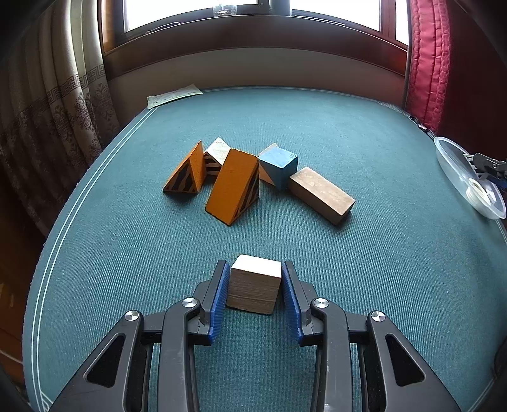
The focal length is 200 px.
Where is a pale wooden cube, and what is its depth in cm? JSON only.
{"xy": [254, 287], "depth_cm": 10.9}
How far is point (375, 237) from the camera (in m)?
0.146
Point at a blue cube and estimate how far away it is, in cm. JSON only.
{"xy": [279, 165], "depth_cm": 16.4}
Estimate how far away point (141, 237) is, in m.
0.150
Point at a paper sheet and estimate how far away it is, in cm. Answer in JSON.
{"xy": [173, 95], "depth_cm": 41.9}
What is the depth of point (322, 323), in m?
0.068
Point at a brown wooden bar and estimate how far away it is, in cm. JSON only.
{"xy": [321, 194], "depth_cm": 16.0}
